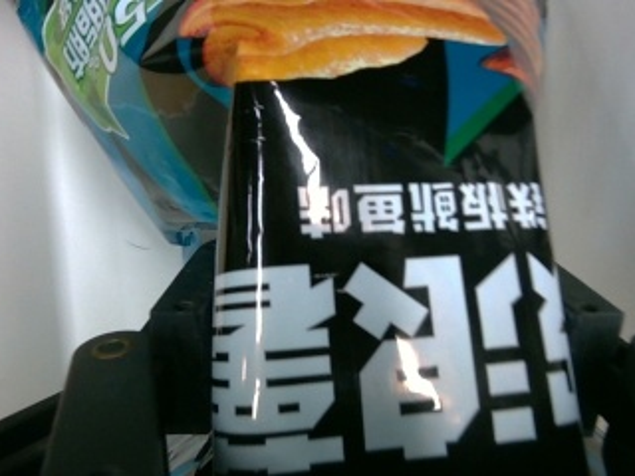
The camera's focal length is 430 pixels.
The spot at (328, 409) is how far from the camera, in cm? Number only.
5.8
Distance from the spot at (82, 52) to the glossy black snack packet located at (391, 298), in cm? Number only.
7.1
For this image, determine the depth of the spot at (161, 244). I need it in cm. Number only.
15.8
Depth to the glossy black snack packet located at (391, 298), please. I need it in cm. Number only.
6.0
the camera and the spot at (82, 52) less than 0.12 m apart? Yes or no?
Yes
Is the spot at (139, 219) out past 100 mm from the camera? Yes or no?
Yes
